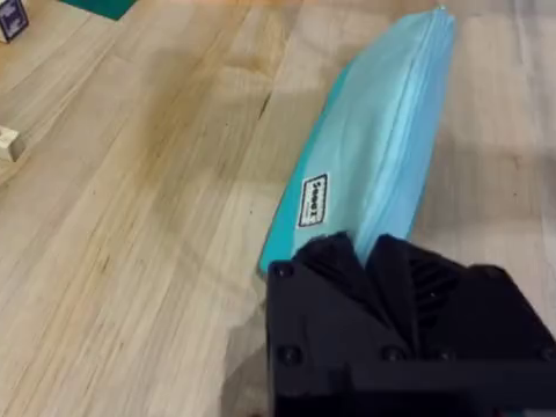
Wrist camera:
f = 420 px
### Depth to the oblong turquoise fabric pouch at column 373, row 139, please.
The depth is 21.8 centimeters.

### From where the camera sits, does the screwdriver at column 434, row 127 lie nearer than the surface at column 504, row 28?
I'd need a view that shows the screwdriver, and this one doesn't.

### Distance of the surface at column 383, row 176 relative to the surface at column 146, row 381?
Around 16.2 centimeters, point to point.

